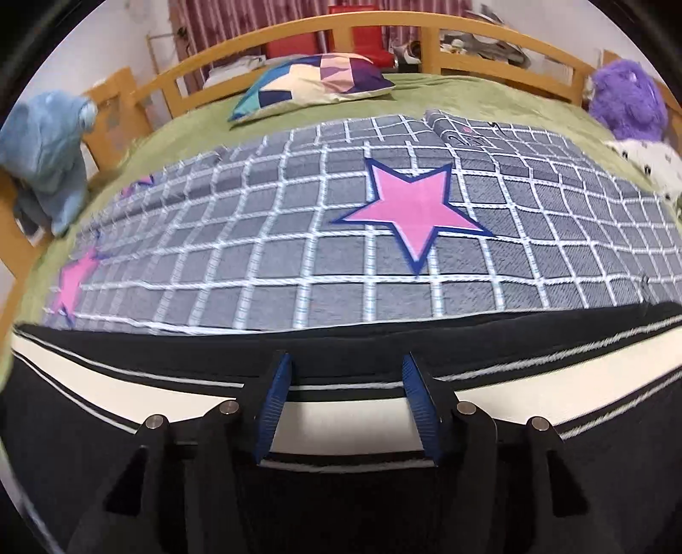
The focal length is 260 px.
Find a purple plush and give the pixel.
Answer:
(627, 102)

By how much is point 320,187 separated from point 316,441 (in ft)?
0.69

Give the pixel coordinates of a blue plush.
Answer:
[46, 153]

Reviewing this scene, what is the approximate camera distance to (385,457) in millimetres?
101

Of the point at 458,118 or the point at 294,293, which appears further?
the point at 458,118

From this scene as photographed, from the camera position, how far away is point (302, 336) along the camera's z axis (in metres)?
0.14

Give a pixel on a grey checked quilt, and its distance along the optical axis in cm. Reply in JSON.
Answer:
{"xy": [323, 255], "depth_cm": 18.8}

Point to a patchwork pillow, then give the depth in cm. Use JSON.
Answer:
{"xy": [315, 84], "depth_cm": 43.5}

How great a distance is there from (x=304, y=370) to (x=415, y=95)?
2.015 feet

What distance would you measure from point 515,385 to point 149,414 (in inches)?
8.18

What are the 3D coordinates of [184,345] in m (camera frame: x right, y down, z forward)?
(-0.102, 0.035, 0.143)

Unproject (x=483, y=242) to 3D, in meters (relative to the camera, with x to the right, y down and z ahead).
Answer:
(0.105, -0.037, 0.180)

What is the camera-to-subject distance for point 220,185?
0.26 meters

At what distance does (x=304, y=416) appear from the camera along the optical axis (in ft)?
0.39

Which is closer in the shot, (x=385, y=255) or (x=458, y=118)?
(x=385, y=255)

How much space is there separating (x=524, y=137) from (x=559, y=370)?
1.290 ft

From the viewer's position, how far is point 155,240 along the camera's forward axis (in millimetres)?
238

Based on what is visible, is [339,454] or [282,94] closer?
[339,454]

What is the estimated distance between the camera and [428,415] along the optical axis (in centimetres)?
8.0

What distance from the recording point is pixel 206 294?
185 millimetres

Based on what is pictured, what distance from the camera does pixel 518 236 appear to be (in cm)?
18.1
